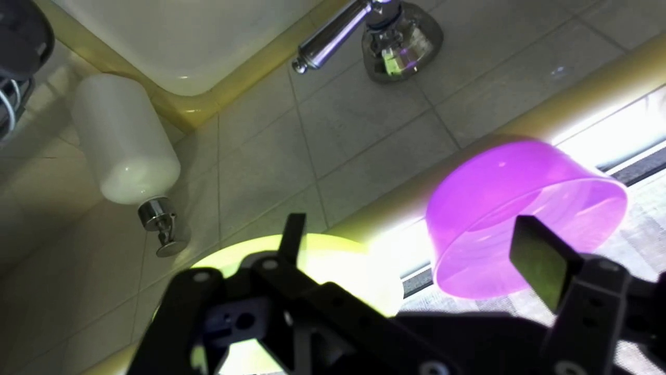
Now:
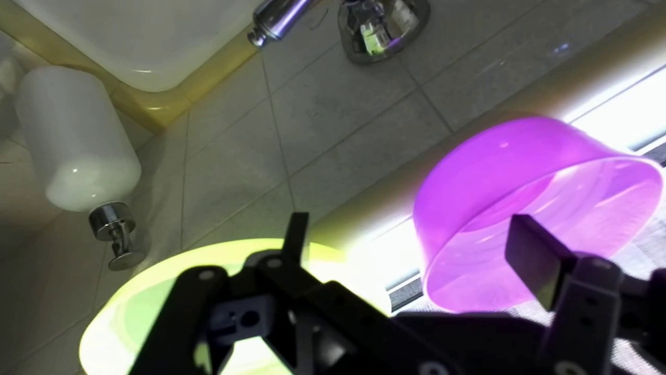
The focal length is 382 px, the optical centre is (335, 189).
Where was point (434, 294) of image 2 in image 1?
[442, 282]
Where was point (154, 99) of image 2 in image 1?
[187, 102]
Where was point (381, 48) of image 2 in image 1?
[399, 70]
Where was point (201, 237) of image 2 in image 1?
[238, 230]
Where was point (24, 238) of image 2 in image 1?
[62, 226]
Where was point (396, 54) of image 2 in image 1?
[412, 76]
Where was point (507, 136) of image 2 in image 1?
[505, 156]
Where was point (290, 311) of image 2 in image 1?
on the gripper
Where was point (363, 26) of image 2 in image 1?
[384, 50]
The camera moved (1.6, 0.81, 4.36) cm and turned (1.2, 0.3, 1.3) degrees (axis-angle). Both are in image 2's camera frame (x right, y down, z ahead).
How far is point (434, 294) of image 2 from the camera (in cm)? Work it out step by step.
In image 1: (442, 282)
Lens distortion: small
With the camera's turn undone = (442, 282) rotated by (-1.2, -0.3, -1.3) degrees = (443, 288)
Parallax in x = 443 - 434 = 9 px, too small to triangulate
Depth by eye ≈ 19.5 cm
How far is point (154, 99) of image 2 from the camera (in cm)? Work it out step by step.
In image 1: (187, 102)
Lens distortion: small
With the camera's turn undone = (187, 102) rotated by (-1.2, -0.3, -1.3) degrees = (184, 114)
Parallax in x = 184 - 154 = 30 px
Pixels from centre = 184 - 335 = -151 px
Depth = (focal length · move right - pixels from centre · move ahead) / parallax = (382 · 1.6 - (-151) · 4.36) / 30 = (611.2 - (-658.36)) / 30 = 1269.56 / 30 = 42.3 cm
